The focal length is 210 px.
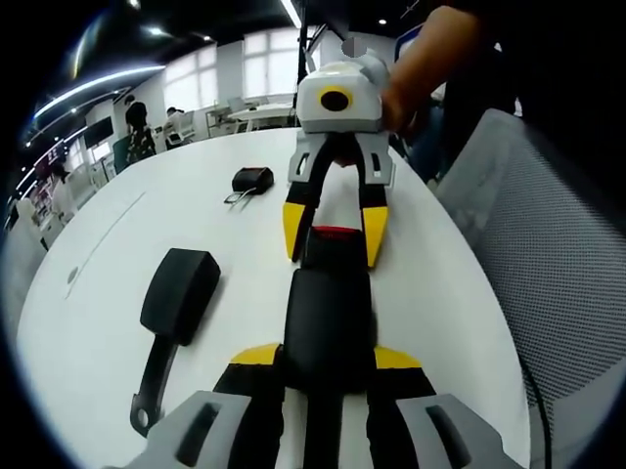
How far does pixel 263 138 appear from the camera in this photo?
1.723 feet

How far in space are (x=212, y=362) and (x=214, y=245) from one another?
0.12 metres

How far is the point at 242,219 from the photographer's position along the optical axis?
0.737ft

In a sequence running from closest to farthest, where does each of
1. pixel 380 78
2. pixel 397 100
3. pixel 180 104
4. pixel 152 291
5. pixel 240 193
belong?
1. pixel 152 291
2. pixel 380 78
3. pixel 397 100
4. pixel 240 193
5. pixel 180 104

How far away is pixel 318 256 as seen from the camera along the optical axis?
15.1 cm

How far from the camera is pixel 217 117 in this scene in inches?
118.84

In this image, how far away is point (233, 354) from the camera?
117 mm

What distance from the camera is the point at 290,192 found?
0.591 feet

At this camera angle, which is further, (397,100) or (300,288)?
(397,100)

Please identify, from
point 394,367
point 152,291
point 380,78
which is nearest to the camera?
point 394,367

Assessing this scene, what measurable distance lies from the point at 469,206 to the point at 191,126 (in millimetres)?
4271

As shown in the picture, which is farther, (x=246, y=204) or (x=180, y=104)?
(x=180, y=104)

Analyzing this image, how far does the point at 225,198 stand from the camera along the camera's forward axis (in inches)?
10.34

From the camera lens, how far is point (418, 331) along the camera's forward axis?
130 millimetres

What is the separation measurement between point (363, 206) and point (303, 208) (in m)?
0.05

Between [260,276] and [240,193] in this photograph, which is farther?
[240,193]

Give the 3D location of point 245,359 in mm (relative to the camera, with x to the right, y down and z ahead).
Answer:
(-38, 51, 84)

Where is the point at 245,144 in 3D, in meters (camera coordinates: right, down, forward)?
(-0.217, -0.299, 0.488)

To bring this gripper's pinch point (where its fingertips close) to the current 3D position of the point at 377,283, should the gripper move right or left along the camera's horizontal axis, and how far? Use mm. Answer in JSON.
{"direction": "right", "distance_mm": 39}

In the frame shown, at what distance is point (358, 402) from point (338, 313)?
0.06 metres

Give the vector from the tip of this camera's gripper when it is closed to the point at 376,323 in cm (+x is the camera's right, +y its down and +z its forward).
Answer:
(3.3, -0.8, 2.1)

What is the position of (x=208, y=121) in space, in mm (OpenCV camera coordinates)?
(-2280, -2576, 3021)

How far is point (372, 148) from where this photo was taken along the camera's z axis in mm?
175

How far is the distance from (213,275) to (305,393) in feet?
0.37

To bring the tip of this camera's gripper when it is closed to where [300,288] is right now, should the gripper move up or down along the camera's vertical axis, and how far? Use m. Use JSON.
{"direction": "up", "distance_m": 0.037}

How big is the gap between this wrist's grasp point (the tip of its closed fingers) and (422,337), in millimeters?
67

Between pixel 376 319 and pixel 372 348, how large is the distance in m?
0.04
